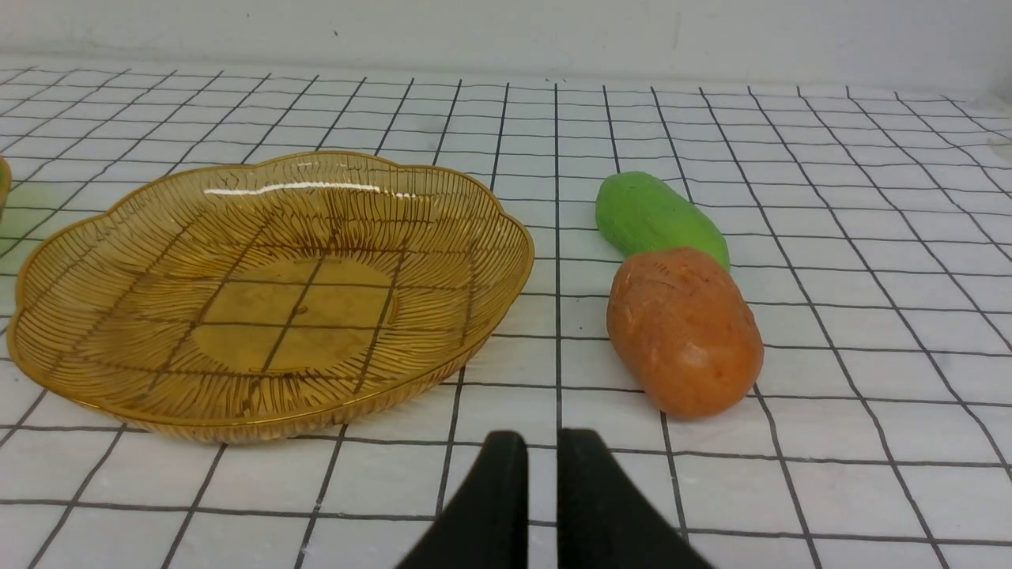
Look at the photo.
If the potato slid sideways at a constant speed, which way, right or left, would get it out of the photo sooner?
right
For a person standing where the camera is and facing the same way, which hand, right or left, is farther from the potato?
left
